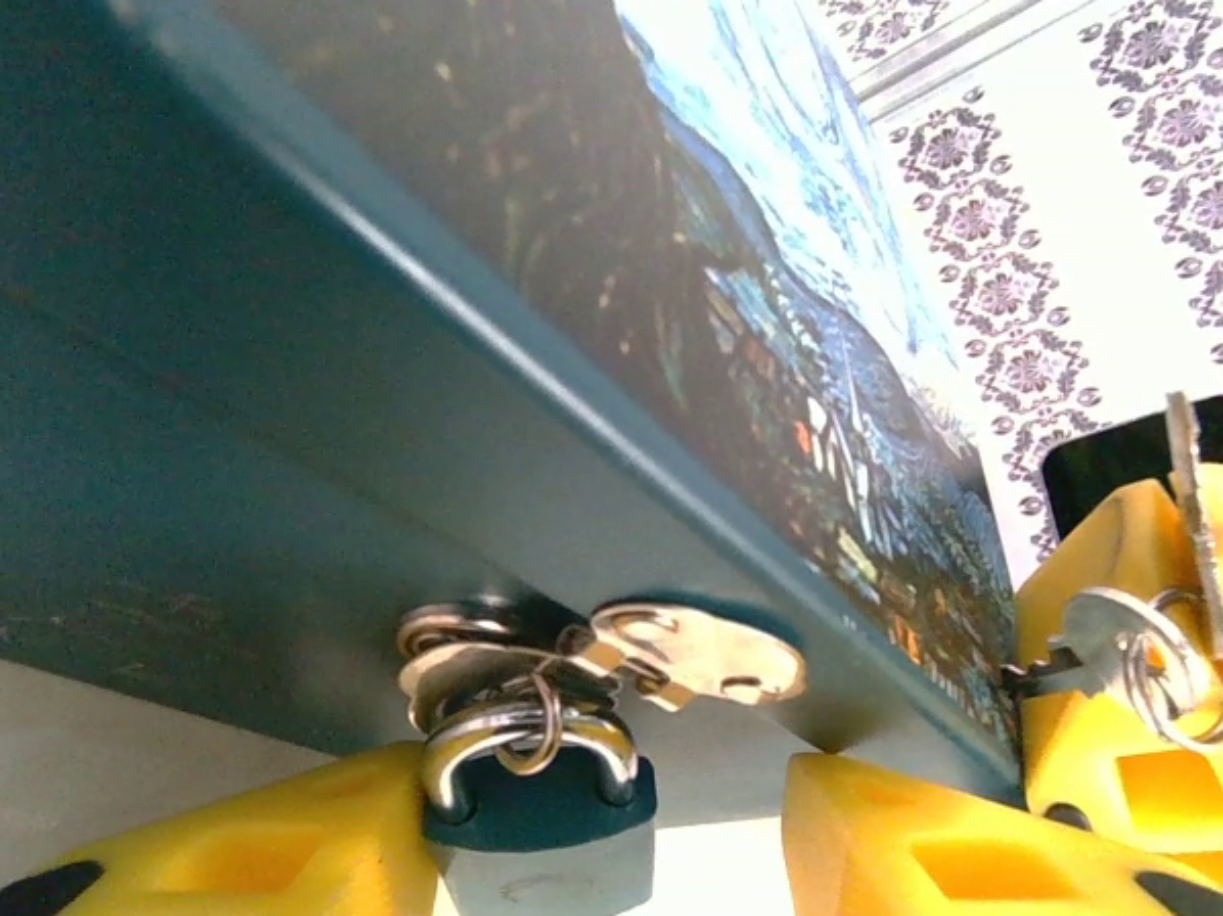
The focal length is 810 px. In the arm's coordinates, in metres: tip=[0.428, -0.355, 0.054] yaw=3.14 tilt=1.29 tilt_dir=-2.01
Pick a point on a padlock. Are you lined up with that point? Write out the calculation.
Padlock: at (547, 849)
Spot straight below the gripper: (615, 786)
Gap right in the image: about -0.012 m
Gap up in the image: about -0.008 m
Image right, in the arm's axes = (cos(yaw), sin(yaw)) = (cos(3.14), sin(3.14)) = (-1.000, 0.002)
Image up, in the arm's axes = (-sin(yaw), cos(yaw)) = (-0.002, -1.000)
Move = gap right * image right + gap up * image up = -0.012 * (-1.000, 0.002) + (-0.008) * (-0.002, -1.000) = (0.012, 0.008) m
Target = tip + move = (0.428, -0.355) + (0.012, 0.008) = (0.440, -0.347) m
Distance to move = sqrt(0.012^2 + 0.008^2) = 0.014 m
Lined up (within 0.02 m)? 0.014 < 0.02, so yes
